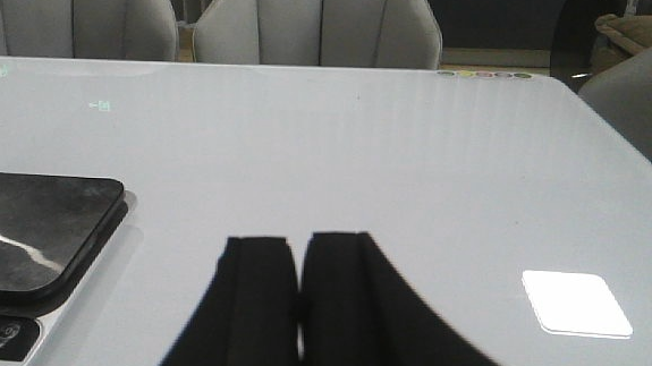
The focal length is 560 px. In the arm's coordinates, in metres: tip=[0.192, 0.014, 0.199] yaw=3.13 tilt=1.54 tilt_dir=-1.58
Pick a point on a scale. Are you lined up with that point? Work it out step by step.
Scale: pixel (24, 228)
Spot straight below the gripper: (300, 276)
Offset right in the image ~ -0.196 m
Offset up in the image ~ 0.246 m
Image right, in the arm's axes = (cos(yaw), sin(yaw)) = (cos(3.13), sin(3.13)) = (-1.000, 0.012)
Image up, in the arm's axes = (-sin(yaw), cos(yaw)) = (-0.012, -1.000)
Move = offset right * image right + offset up * image up = -0.196 * (-1.000, 0.012) + 0.246 * (-0.012, -1.000) = (0.193, -0.248) m
New position = tip + move = (0.192, 0.014) + (0.193, -0.248) = (0.385, -0.234) m
Distance to move = sqrt(0.193**2 + (-0.248)**2) = 0.314 m
Lined up (within 0.02 m)? 0.314 >= 0.02, so no
